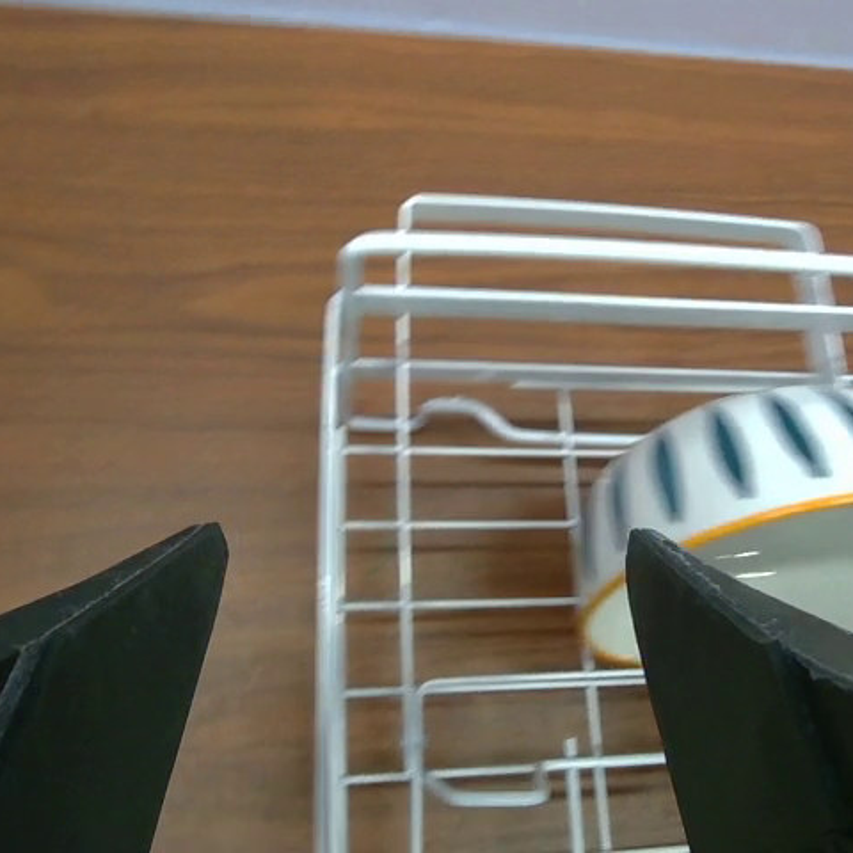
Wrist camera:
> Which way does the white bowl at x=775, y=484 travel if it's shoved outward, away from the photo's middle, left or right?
right
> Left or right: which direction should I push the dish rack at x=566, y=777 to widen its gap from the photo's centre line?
right
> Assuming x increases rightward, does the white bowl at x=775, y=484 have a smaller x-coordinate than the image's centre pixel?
no
